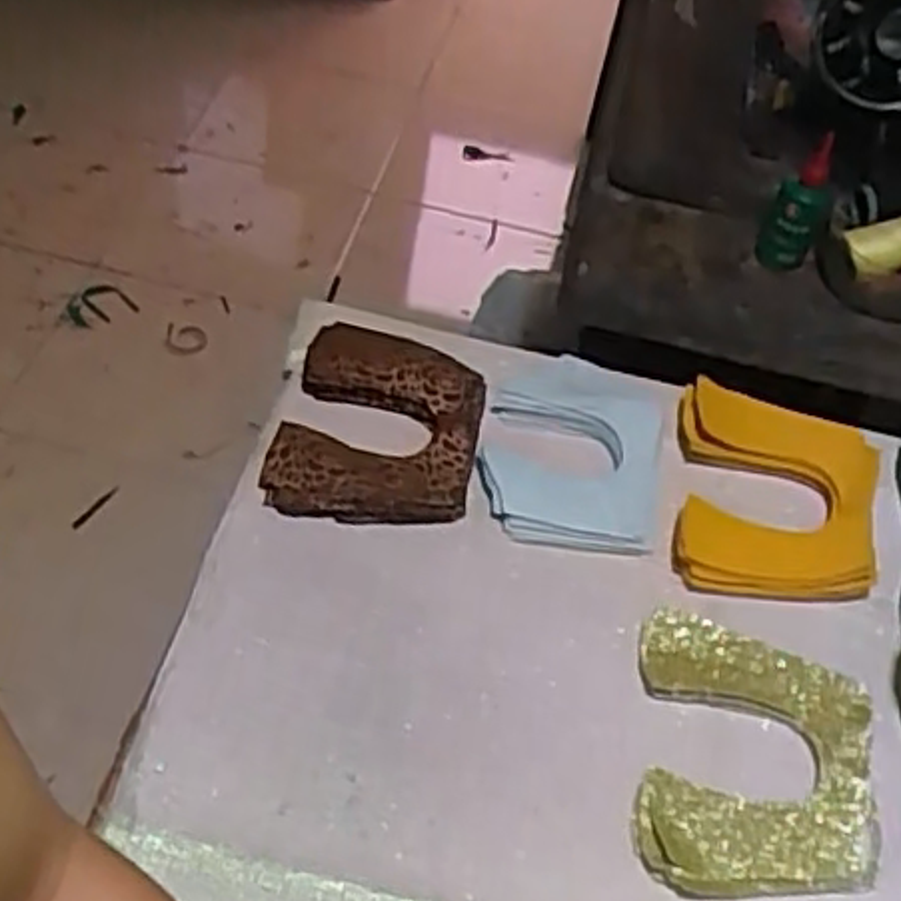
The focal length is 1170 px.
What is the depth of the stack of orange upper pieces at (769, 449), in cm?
77.5
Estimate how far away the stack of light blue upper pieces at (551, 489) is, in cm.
80.4
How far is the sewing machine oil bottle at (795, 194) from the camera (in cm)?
97.0
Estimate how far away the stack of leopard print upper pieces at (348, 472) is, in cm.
81.0
